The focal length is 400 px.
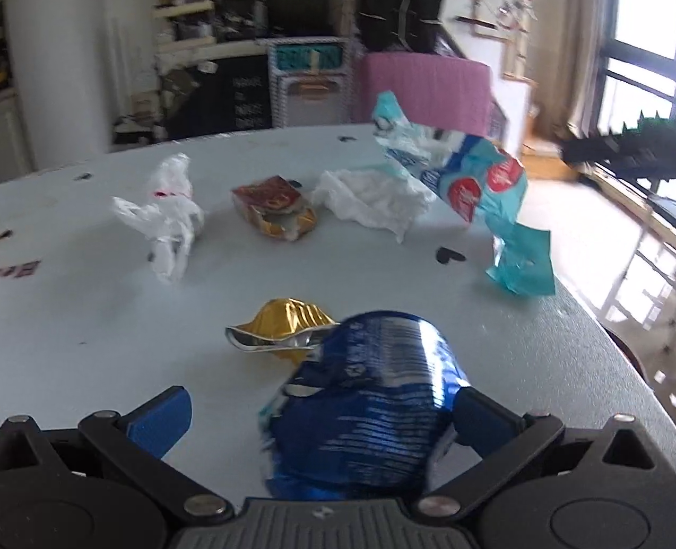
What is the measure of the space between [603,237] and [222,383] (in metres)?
2.317

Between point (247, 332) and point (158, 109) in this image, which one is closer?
point (247, 332)

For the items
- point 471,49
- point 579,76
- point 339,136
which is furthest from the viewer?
point 579,76

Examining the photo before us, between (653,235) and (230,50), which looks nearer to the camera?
(230,50)

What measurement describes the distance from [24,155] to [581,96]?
12.053 ft

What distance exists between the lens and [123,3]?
66.82 inches

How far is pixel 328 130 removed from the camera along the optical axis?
0.621m

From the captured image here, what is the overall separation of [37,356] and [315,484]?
235 millimetres

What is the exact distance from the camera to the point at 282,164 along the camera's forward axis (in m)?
0.495

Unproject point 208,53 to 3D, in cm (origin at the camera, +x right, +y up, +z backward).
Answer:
(-65.6, 115.7, -174.0)

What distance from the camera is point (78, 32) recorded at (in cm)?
143.8

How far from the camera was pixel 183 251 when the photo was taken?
282 mm

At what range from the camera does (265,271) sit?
1.002ft

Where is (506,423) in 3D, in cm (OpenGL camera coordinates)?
(4.7, -4.0, -9.6)

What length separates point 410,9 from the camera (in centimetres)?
165.5

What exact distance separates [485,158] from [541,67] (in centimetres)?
289.7

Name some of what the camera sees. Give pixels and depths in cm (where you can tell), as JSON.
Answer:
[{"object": "crushed blue can", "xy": [370, 409]}, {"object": "white bench", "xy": [31, 325], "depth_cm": 24.9}, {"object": "knotted white plastic bag", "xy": [163, 218], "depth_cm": 29.0}, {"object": "crumpled gold wrapper", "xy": [283, 330], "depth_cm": 22.7}]

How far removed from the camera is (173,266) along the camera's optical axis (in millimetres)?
275
